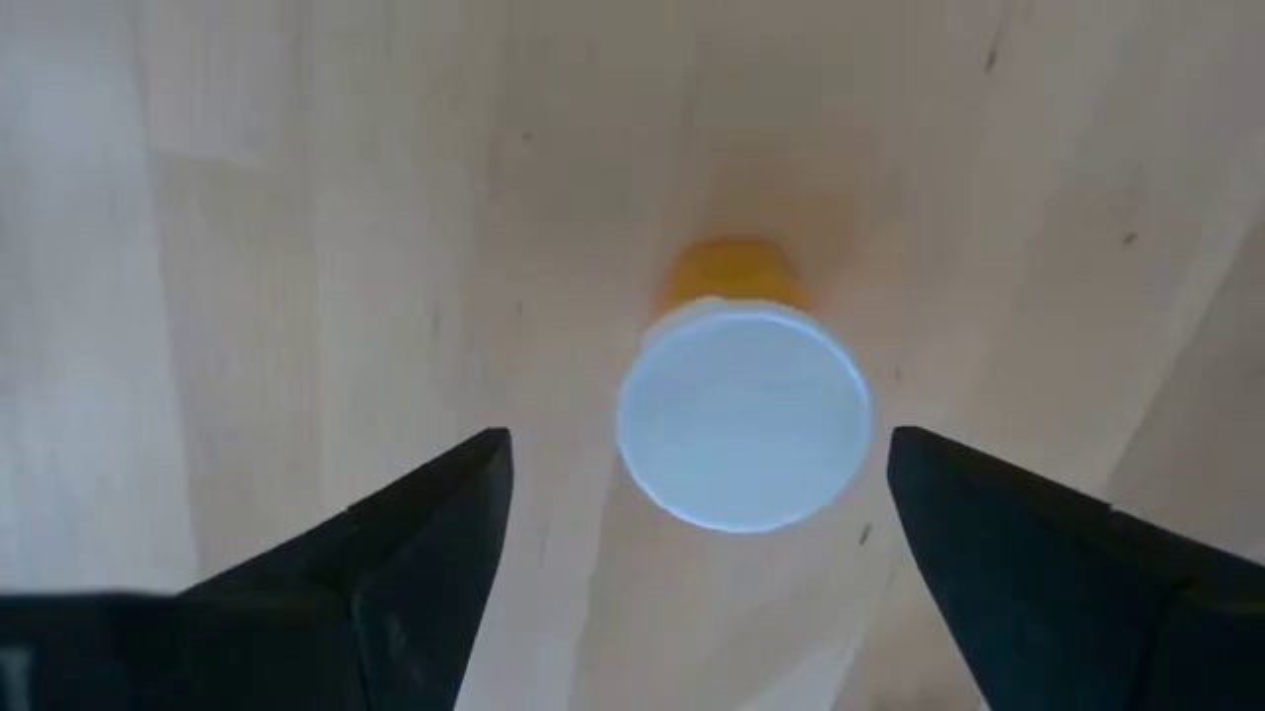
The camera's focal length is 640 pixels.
the white cap width estimate - 1.7 in
the white cap z-depth - 4.5 in
